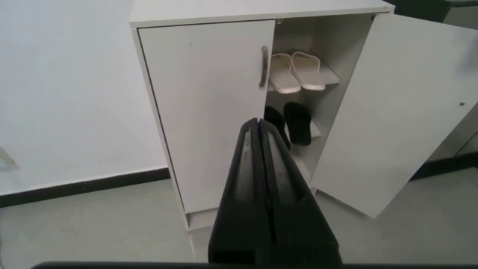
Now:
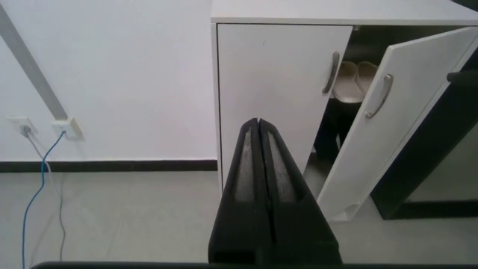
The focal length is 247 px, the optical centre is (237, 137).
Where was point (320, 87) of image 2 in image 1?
[256, 81]
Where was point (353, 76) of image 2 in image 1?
[289, 67]
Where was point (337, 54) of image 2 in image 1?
[265, 48]
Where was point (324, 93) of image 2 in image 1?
[261, 86]
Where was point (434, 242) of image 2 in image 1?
[385, 210]
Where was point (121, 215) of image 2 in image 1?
[76, 243]
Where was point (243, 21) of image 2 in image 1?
[164, 23]
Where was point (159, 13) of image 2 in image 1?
[81, 22]
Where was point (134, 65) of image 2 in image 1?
[63, 80]
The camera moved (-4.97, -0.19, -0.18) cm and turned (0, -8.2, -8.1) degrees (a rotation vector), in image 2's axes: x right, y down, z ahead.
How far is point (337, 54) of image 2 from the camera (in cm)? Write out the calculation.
Same point in image 1: (265, 48)
Lens distortion: small
With the camera's turn undone = (265, 48) rotated by (0, 8.2, 8.1) degrees = (314, 53)
Disparity in x = 314 - 337 = -23 px
Pixels from centre = 314 - 237 = 77 px
Depth = (focal length · move right - pixels from centre · move ahead) / disparity = (247 · (-4.97) - 77 · (-0.18)) / (-23) = (-1227.59 - (-13.86)) / (-23) = -1213.73 / (-23) = 52.8 cm
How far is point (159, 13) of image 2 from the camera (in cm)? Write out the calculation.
Same point in image 1: (81, 22)
Lens distortion: small
With the camera's turn undone = (81, 22) rotated by (0, 8.2, 8.1) degrees = (142, 13)
Disparity in x = 142 - 159 = -17 px
Pixels from centre = 142 - 237 = -95 px
Depth = (focal length · move right - pixels from centre · move ahead) / disparity = (247 · (-4.97) - (-95) · (-0.18)) / (-17) = (-1227.59 - 17.1) / (-17) = -1244.69 / (-17) = 73.2 cm
